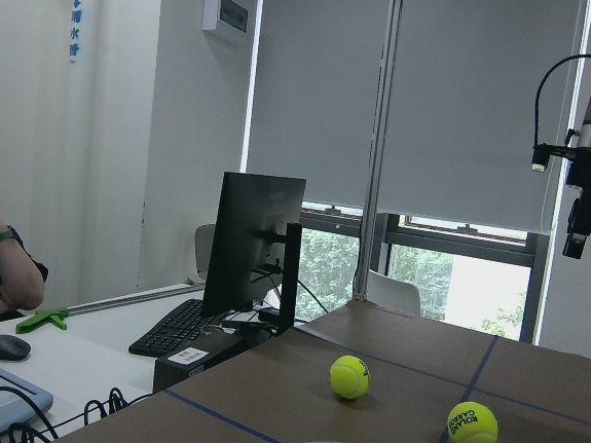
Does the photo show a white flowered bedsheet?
No
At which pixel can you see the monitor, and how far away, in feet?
column 255, row 234, 4 ft
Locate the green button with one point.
I can't tell, because I don't see any green button.
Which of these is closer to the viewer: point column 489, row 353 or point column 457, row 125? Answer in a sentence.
Point column 489, row 353 sits closer.
